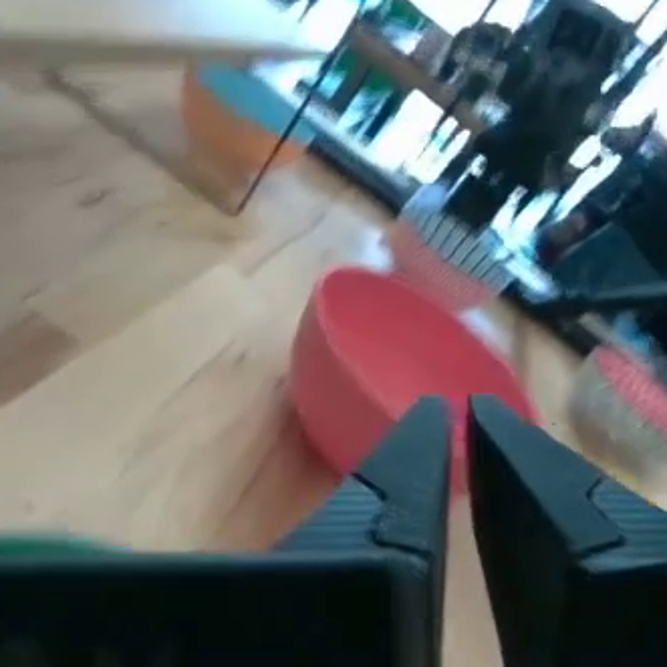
[INFO] hand lateral shift for the red bowl at (391, 355): 0.6 inches left
[INFO] remaining stroke from the jaw tips to the red bowl at (391, 355): 11.4 inches
